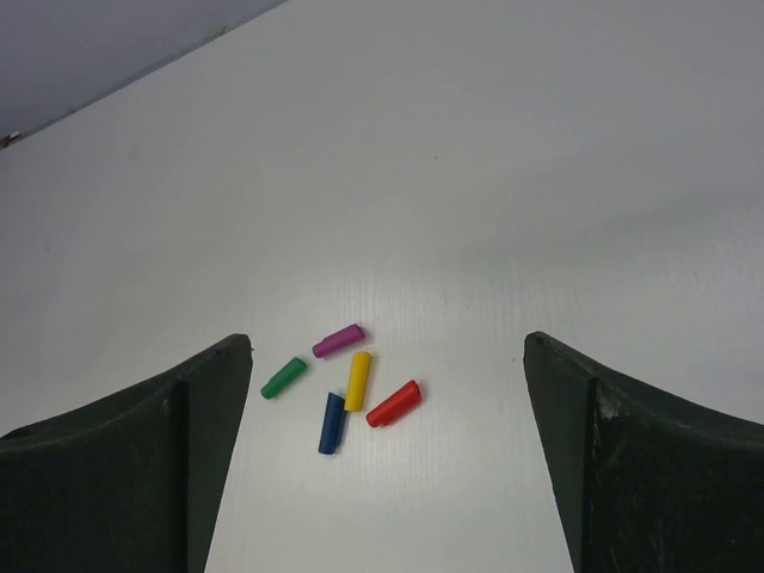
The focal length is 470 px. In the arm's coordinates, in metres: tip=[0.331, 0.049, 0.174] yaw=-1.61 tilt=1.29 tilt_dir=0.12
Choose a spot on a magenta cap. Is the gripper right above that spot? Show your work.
Magenta cap: at (346, 337)
Spot straight below the gripper: (514, 399)
Gap right in the picture ≈ -0.113 m
Gap up in the picture ≈ 0.051 m
Picture right, in the arm's axes = (cos(yaw), sin(yaw)) = (cos(-1.61), sin(-1.61)) = (-0.039, -0.999)
Picture up, in the arm's axes = (-sin(yaw), cos(yaw)) = (0.999, -0.039)
Move = gap right × picture right + gap up × picture up = -0.113 × (-0.039, -0.999) + 0.051 × (0.999, -0.039) = (0.055, 0.111) m
Target = tip + move = (0.331, 0.049) + (0.055, 0.111) = (0.386, 0.160) m
Distance to move = √(0.055² + 0.111²) = 0.124 m
Lined up (within 0.02 m)? 0.124 ≥ 0.02, so no
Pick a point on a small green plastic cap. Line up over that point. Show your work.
Small green plastic cap: at (295, 367)
Spot straight below the gripper: (514, 399)
Gap right in the picture ≈ -0.159 m
Gap up in the picture ≈ 0.034 m
Picture right, in the arm's axes = (cos(yaw), sin(yaw)) = (cos(-1.61), sin(-1.61)) = (-0.039, -0.999)
Picture up, in the arm's axes = (-sin(yaw), cos(yaw)) = (0.999, -0.039)
Move = gap right × picture right + gap up × picture up = -0.159 × (-0.039, -0.999) + 0.034 × (0.999, -0.039) = (0.040, 0.158) m
Target = tip + move = (0.331, 0.049) + (0.040, 0.158) = (0.371, 0.207) m
Distance to move = √(0.040² + 0.158²) = 0.163 m
Already lined up (within 0.02 m)? 0.163 ≥ 0.02, so no
